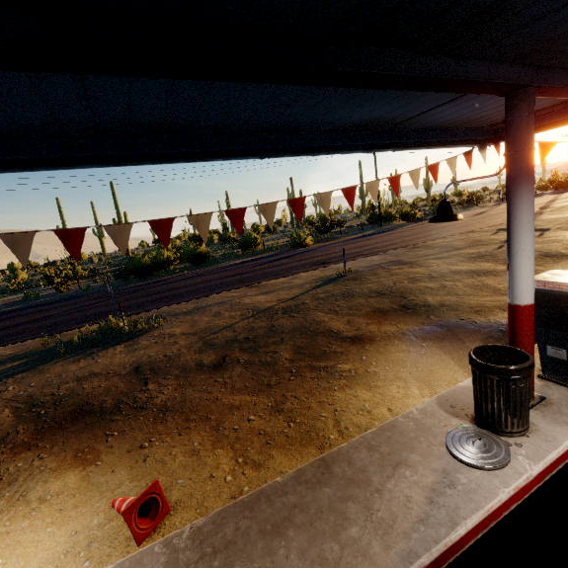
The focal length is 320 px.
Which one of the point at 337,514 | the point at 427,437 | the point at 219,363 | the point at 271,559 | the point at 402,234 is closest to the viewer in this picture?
the point at 271,559

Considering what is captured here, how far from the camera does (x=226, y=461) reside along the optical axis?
13.9 ft

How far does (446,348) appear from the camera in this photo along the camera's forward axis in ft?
20.9

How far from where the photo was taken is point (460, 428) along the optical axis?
387cm

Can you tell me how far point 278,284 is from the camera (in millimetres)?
13097

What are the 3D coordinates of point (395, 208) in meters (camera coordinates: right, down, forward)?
(23.49, -15.82, 65.57)

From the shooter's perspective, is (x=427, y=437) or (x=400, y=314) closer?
(x=427, y=437)

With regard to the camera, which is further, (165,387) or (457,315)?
(457,315)

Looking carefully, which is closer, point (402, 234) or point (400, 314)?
point (400, 314)

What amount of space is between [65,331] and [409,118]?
39.1 feet

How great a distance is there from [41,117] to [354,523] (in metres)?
4.79

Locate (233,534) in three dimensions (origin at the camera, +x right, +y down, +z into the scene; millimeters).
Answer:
(-476, 2385, 3072)

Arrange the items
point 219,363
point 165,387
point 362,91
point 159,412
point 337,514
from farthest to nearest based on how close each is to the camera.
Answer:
1. point 219,363
2. point 165,387
3. point 159,412
4. point 362,91
5. point 337,514

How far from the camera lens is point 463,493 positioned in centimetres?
310

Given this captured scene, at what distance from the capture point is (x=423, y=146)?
19.3ft

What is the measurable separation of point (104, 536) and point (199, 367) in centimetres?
358

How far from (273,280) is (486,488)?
38.2ft

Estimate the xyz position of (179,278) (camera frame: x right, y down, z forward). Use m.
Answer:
(-6.23, -0.37, 19.01)

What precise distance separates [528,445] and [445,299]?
223 inches

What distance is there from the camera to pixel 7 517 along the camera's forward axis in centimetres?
388

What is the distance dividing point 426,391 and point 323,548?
3.11 meters

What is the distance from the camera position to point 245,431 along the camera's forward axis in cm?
477

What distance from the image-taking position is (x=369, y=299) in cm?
963
